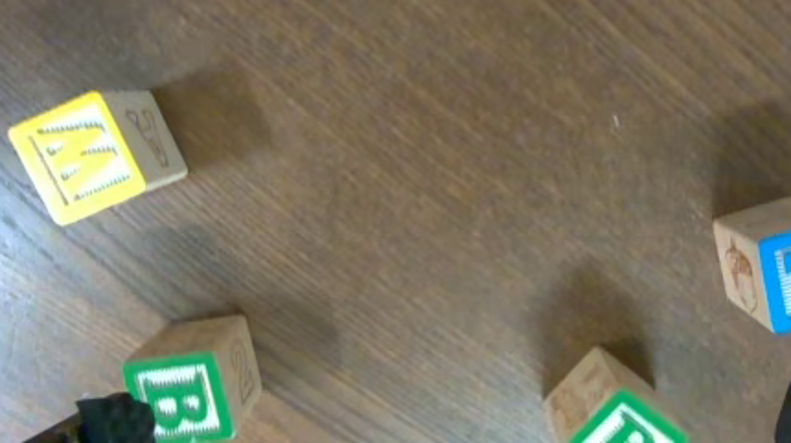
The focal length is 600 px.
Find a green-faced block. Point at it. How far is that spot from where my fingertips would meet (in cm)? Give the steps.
Where the fingertips would meet: pixel (442, 423), depth: about 9.5 cm
Green-faced block: pixel (192, 374), depth: about 18.2 cm
Ahead = object depth - fingertip depth = 18.2 - 9.5 = 8.7 cm
Right of the fingertips: about -7.7 cm
Down from the fingertips: about 1.6 cm
Straight-line distance = sqrt(ahead^2 + right^2 + down^2) = sqrt(8.7^2 + (-7.7)^2 + 1.6^2) = 11.7 cm
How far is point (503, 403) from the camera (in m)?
0.218
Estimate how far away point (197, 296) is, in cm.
20.9
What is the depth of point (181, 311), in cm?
21.0
